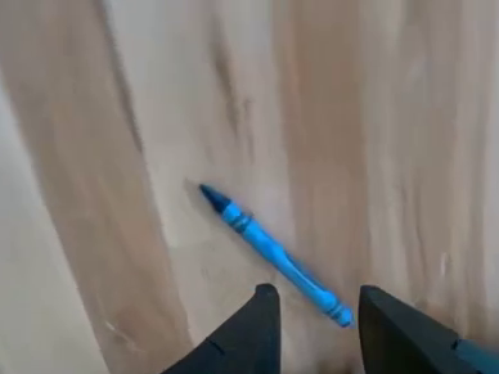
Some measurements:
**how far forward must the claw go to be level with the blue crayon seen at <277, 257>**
The blue crayon seen at <277, 257> is 6.9 centimetres ahead.

